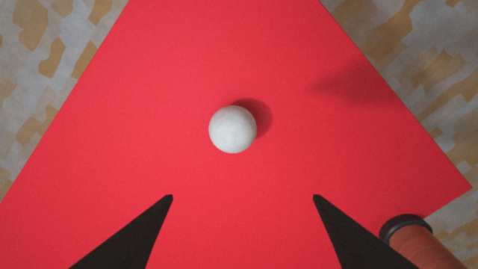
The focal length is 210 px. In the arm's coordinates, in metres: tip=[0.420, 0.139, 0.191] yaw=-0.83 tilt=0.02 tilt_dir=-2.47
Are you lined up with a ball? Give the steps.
Ball: pixel (232, 129)
Where the gripper would land: (242, 116)
Gap right in the picture ≈ -0.013 m
Gap up in the picture ≈ -0.013 m
Picture right, in the arm's axes = (cos(yaw), sin(yaw)) = (cos(-0.83), sin(-0.83)) = (0.675, -0.738)
Picture up, in the arm's axes = (-sin(yaw), cos(yaw)) = (0.738, 0.675)
Move = gap right × picture right + gap up × picture up = -0.013 × (0.675, -0.738) + (-0.013) × (0.738, 0.675) = (-0.018, 0.001) m
New position = tip + move = (0.420, 0.139) + (-0.018, 0.001) = (0.402, 0.140) m
Length of the move = √((-0.018)² + 0.001²) = 0.018 m
Lined up (within 0.02 m)? 0.018 < 0.02, so yes
